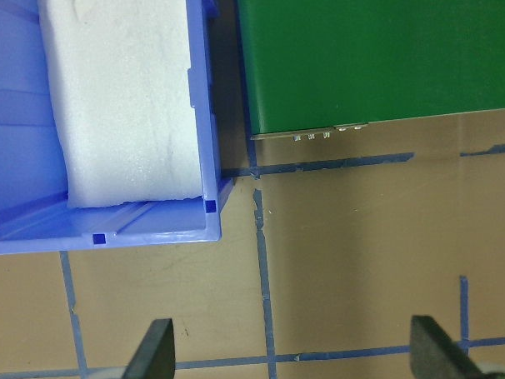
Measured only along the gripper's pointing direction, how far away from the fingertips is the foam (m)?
0.259
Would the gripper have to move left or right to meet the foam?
left
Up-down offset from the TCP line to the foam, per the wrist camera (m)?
0.182 up
